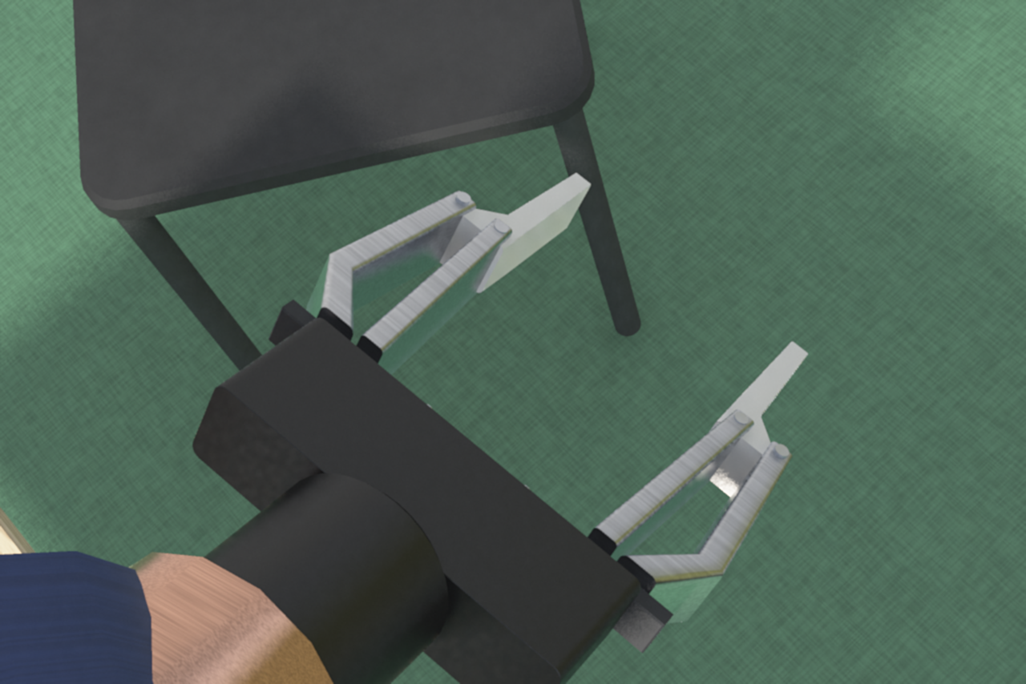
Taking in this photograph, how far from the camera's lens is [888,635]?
64.22 inches

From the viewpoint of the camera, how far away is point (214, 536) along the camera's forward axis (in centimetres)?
179.9

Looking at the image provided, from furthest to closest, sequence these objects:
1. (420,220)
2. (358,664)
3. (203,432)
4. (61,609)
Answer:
(420,220)
(203,432)
(358,664)
(61,609)

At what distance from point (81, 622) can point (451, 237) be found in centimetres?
22.1

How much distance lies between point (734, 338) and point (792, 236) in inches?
5.13

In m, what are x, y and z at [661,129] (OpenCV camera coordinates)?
(0.163, -0.234, 1.903)

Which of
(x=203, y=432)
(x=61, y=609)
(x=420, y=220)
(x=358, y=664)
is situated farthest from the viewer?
(x=420, y=220)

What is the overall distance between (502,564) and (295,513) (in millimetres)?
56

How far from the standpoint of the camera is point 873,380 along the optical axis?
68.46 inches

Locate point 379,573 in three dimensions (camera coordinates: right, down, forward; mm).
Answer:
(-31, 54, 404)

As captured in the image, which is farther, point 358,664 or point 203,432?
point 203,432

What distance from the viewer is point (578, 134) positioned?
144.7cm

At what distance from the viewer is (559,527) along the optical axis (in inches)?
17.69

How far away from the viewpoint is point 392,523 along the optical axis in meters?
0.413

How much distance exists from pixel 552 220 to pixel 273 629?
0.217 metres

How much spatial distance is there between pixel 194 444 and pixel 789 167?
146.6 centimetres

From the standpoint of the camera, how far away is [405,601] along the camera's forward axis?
0.408 m

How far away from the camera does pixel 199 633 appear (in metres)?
0.361

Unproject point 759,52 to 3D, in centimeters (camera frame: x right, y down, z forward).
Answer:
(27.3, -32.1, 192.1)

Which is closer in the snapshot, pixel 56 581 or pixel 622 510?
pixel 56 581

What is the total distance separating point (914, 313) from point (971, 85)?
27.7 cm

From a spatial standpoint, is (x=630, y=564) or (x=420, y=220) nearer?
(x=630, y=564)

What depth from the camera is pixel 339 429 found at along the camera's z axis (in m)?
0.443
